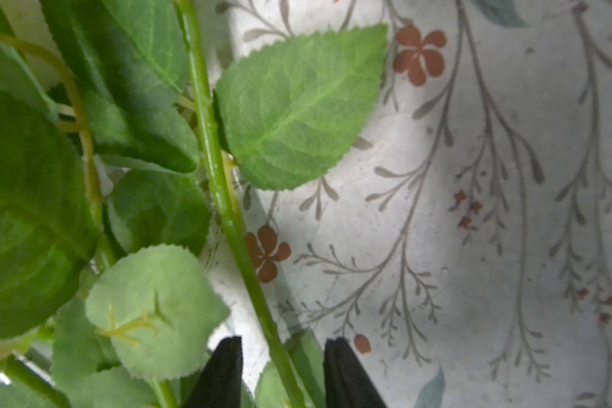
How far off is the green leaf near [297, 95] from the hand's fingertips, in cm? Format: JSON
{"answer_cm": 7.2}
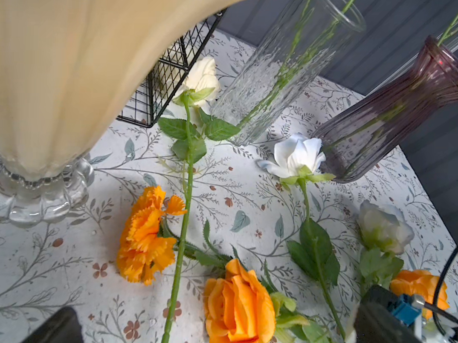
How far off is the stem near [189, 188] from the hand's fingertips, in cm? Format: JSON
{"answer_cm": 20.8}
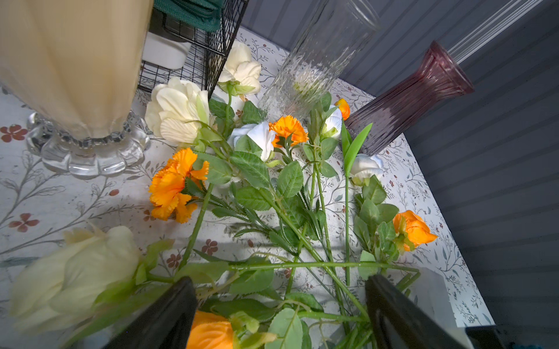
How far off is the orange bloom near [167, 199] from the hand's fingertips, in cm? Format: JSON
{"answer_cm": 14.0}
